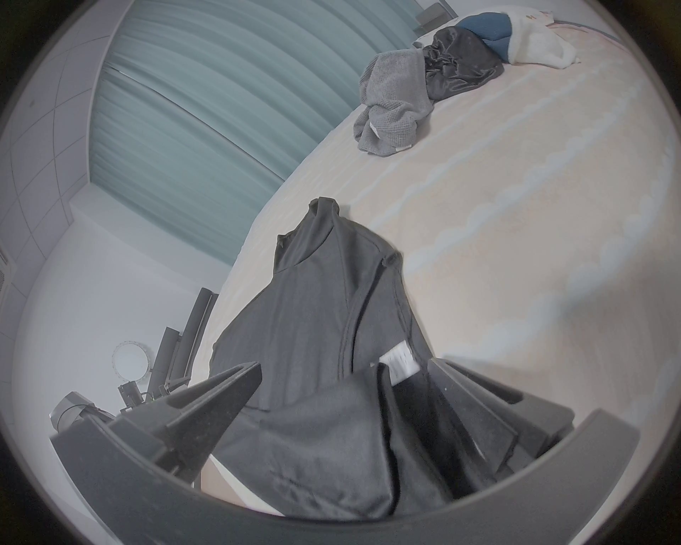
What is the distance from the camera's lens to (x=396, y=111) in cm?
19.4

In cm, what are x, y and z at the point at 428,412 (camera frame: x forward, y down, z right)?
(8.0, 7.6, 4.8)

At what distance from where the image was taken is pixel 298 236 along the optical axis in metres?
0.346

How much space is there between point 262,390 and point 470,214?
286 mm

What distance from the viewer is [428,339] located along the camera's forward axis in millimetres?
106

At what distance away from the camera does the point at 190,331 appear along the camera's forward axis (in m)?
1.674

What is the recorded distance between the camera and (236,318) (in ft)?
1.401

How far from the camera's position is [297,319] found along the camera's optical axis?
0.216m

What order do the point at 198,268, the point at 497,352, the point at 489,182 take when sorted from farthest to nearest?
the point at 198,268, the point at 489,182, the point at 497,352

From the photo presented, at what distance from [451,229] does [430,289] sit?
1.97 inches

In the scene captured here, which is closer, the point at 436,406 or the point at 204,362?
the point at 436,406

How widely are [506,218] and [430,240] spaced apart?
0.195ft

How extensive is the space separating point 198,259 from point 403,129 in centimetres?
268.3

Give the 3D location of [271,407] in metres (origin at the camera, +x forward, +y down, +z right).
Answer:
(0.170, 0.151, -0.077)

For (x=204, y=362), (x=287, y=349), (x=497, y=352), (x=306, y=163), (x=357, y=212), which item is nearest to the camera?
(x=497, y=352)

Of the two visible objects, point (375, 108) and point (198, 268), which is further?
point (198, 268)

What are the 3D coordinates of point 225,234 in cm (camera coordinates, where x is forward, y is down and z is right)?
(191.6, -44.0, -133.3)

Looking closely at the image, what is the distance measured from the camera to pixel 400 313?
0.124 m

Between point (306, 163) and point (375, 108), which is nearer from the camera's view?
point (375, 108)

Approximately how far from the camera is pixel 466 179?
0.434 ft

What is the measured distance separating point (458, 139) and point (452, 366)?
8.94 inches

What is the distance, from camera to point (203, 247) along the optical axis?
6.747ft

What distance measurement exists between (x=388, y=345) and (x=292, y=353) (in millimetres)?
119
